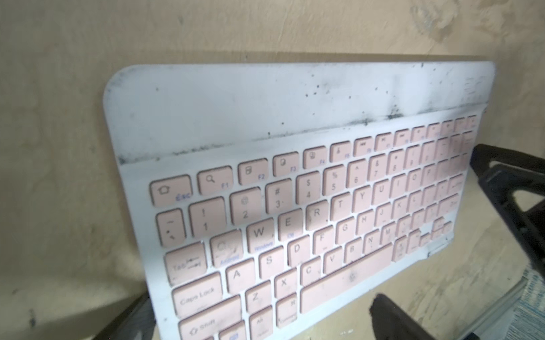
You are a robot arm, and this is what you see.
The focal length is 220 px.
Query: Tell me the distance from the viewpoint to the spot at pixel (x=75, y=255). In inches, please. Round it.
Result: 3 in
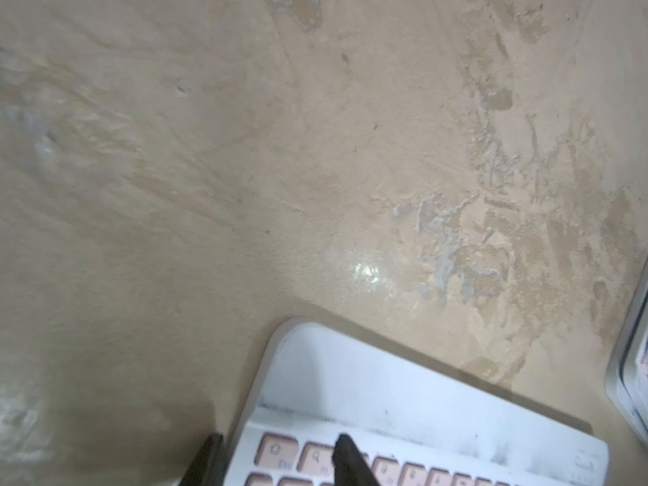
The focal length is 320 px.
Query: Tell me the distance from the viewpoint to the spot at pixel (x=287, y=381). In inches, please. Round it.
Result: 4 in
